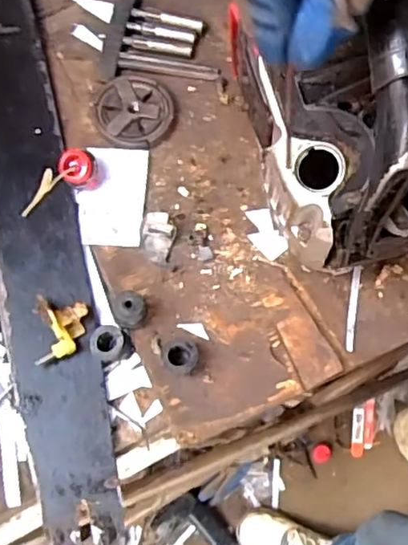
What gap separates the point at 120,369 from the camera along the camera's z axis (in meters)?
0.441

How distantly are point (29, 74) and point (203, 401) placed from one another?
0.995 feet

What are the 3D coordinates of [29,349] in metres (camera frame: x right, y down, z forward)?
(-0.125, 0.056, 0.436)

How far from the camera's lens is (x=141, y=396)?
0.439 meters

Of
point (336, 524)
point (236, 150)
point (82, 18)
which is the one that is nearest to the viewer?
point (236, 150)

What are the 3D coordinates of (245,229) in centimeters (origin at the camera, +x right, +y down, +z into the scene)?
(3.3, -3.3, 47.3)

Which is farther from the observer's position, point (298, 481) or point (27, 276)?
point (298, 481)

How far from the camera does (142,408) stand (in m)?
0.436

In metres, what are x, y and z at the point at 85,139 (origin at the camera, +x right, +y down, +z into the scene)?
(-0.096, -0.107, 0.509)

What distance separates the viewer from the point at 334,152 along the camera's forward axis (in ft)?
1.137

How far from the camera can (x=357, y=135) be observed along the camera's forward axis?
336 millimetres

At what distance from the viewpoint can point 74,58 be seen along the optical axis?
533 millimetres

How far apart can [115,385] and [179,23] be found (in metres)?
0.311

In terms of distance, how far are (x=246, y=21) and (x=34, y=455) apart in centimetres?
31.1

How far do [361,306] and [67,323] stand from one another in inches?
8.51

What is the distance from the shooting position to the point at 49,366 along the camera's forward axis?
434 mm

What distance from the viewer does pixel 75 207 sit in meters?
0.480

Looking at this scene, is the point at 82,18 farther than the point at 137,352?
Yes

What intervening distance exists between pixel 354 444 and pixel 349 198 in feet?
3.187

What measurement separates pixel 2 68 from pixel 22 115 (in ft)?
0.160

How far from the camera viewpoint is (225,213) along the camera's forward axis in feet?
1.575

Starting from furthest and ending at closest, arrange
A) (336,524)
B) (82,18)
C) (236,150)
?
(336,524) > (82,18) > (236,150)

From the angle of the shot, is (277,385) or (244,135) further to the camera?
(244,135)
